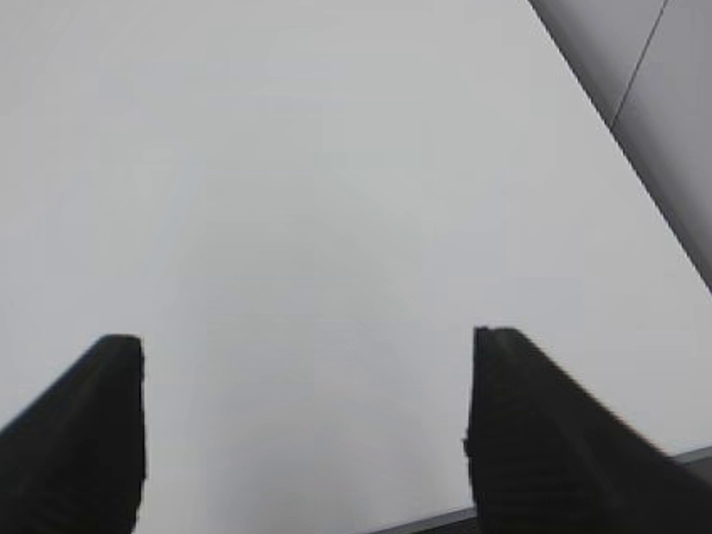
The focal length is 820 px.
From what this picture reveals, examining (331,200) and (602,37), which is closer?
(331,200)

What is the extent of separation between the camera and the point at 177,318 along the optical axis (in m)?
0.38

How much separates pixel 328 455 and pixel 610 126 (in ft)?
0.89

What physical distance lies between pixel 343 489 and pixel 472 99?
9.27 inches

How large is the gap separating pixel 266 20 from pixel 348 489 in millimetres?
291

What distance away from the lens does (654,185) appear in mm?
466

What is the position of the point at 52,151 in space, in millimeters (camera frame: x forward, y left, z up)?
(432, 162, 61)

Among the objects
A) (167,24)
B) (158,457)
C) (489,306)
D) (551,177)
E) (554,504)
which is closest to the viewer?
(554,504)

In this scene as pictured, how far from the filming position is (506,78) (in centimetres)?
48.0

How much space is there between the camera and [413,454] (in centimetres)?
35.2

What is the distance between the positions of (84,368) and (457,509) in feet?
0.86

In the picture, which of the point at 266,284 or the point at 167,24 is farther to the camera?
the point at 167,24

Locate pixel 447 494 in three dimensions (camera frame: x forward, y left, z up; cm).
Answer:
(34.3, -3.7, -9.2)

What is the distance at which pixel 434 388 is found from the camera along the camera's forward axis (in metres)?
0.37

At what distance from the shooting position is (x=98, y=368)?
10.3 centimetres

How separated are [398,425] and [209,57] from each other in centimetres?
24.8

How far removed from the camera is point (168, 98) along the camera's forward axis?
0.46 metres

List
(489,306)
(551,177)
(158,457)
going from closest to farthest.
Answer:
(158,457) → (489,306) → (551,177)

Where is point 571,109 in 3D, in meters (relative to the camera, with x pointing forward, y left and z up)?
(0.468, -0.122, 0.089)

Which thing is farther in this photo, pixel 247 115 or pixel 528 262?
pixel 247 115

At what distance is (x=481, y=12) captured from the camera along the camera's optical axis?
1.678 feet

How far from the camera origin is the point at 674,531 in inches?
2.90

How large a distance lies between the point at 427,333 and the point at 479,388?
269 mm
